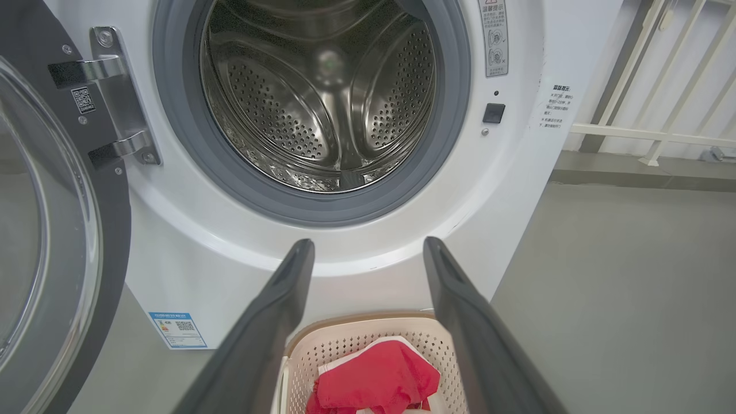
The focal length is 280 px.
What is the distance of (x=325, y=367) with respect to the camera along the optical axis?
458 mm

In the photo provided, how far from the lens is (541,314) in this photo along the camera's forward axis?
0.648 meters

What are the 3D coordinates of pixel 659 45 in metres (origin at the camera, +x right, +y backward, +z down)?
(1.306, -1.158, -0.700)

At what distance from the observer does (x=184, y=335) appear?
48.5cm

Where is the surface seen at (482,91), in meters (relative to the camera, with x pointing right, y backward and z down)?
(0.132, -0.319, -0.126)

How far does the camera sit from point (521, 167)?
0.356 meters

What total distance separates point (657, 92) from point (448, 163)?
1.590 metres

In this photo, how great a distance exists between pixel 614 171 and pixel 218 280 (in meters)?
1.611

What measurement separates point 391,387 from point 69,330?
34.6cm

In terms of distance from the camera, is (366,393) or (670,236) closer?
(366,393)

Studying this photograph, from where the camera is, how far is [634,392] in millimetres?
504

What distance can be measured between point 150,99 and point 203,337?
1.342 feet

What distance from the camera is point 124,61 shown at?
10.43 inches

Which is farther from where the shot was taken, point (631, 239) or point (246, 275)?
point (631, 239)

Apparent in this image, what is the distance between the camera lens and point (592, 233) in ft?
3.042

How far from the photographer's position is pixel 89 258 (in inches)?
7.30

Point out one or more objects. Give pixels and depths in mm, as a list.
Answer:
- perforated steel drum (321, 98): 598 mm
- metal hinge (115, 98): 266 mm

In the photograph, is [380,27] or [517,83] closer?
[517,83]
